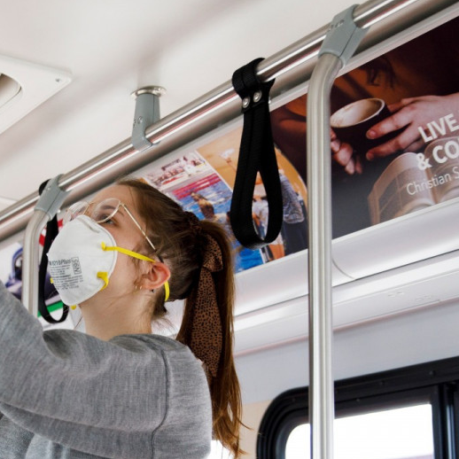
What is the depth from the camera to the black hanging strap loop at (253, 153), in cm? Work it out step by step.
Opposite edges: (256, 59), (255, 249)
Physical size across the line of sight ≈ 36.3 cm
Size in the image = √((256 − 255)² + (249 − 59)²) = 190 px
Focal length ≈ 1060 px
Depth = focal length × physical size / size in the image = 1060 × 36.3 / 190 = 202.5 cm
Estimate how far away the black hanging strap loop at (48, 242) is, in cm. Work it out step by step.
Opposite edges: (47, 179), (54, 324)
Physical size across the line of sight ≈ 38.0 cm
Size in the image = √((54 − 47)² + (324 − 179)²) = 145 px
Depth = focal length × physical size / size in the image = 1060 × 38.0 / 145 = 277.8 cm
